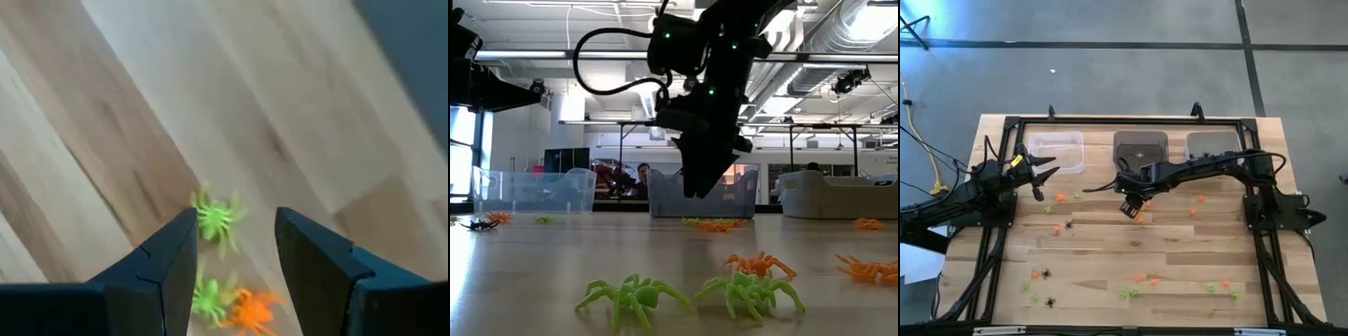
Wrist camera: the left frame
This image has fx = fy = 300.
> In the gripper's own frame, what is the left/right and up/down move toward the green spider at [215, 220]? Use cm. Use a full sentence.
The alignment correction needed for the green spider at [215, 220] in the end effector's frame is 1 cm to the left and 2 cm down.
> How far ahead of the fingertips, along the approach axis, is the green spider at [215, 220]? Use cm. Use a full sentence.
To be level with the green spider at [215, 220], the gripper must still advance 3 cm.
